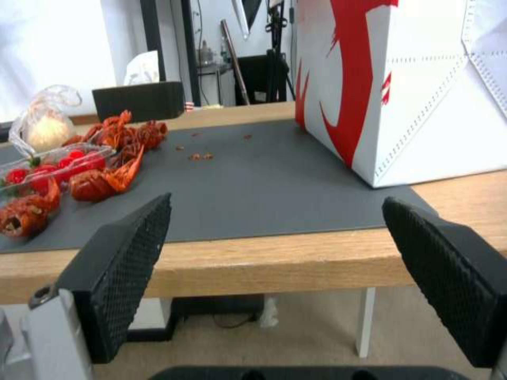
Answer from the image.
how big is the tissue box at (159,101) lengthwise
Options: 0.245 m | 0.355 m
0.245 m

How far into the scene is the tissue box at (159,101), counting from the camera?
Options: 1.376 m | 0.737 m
0.737 m

